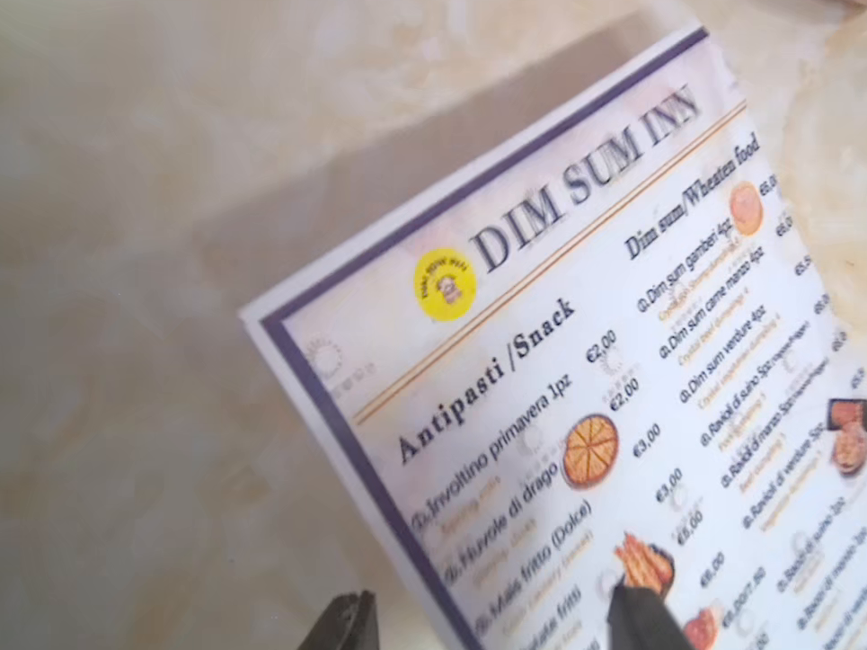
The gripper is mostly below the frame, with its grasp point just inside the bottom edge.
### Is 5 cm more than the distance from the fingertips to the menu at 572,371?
Nope

